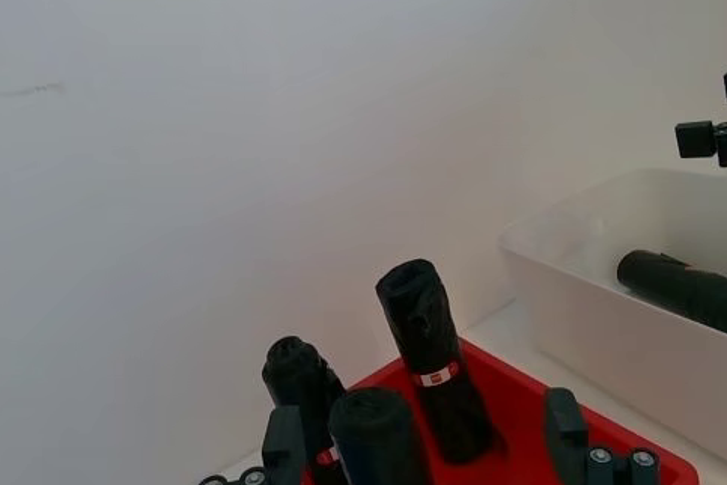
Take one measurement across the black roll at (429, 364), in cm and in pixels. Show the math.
True span ≈ 3.8 cm
Opposite edges: (410, 372), (461, 352)
Apparent span = √((461 − 410)² + (372 − 352)²) = 55 px
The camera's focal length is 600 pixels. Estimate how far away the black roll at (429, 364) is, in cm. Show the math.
Distance = focal length × true span / apparent span = 600 × 3.8 / 55 = 41.5 cm
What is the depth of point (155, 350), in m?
0.481
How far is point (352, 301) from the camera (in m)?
0.564
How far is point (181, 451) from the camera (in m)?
0.506
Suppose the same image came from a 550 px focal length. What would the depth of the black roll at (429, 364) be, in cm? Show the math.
Distance = focal length × true span / apparent span = 550 × 3.8 / 55 = 38.0 cm
